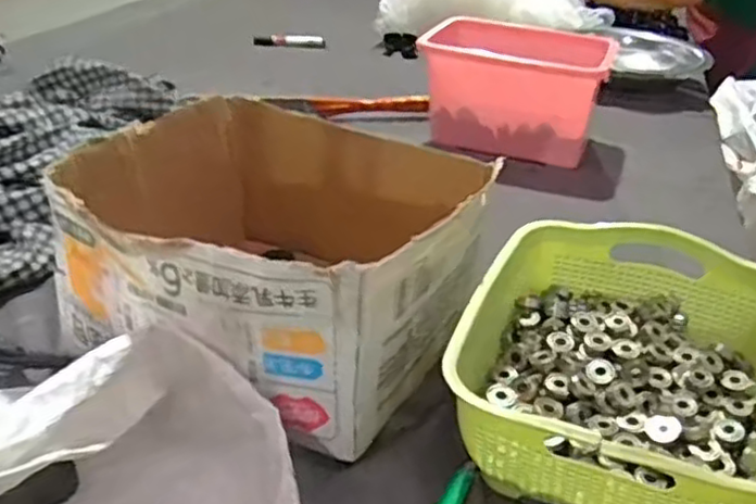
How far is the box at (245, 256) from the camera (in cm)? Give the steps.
Opposite edges: (45, 189), (473, 291)
True size ≈ 36.0 cm
Size in the image = √((473 − 45)² + (291 − 189)²) = 440 px
Focal length ≈ 730 px
Distance from the camera = focal length × true size ÷ size in the image = 730 × 36.0 ÷ 440 = 59.7 cm
